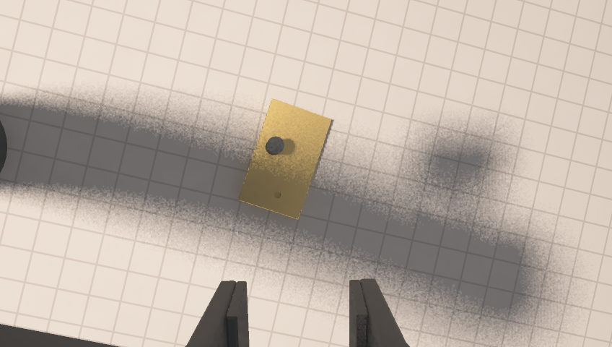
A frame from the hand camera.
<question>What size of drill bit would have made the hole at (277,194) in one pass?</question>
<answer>0.2 in</answer>
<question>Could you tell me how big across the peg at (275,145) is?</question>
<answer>0.5 in</answer>
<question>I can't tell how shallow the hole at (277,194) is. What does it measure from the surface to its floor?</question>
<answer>0.2 in</answer>
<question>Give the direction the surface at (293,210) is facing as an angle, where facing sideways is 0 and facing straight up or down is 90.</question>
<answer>90 degrees</answer>
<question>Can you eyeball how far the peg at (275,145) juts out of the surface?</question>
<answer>1.4 in</answer>
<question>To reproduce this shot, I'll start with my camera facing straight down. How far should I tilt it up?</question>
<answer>6 degrees</answer>
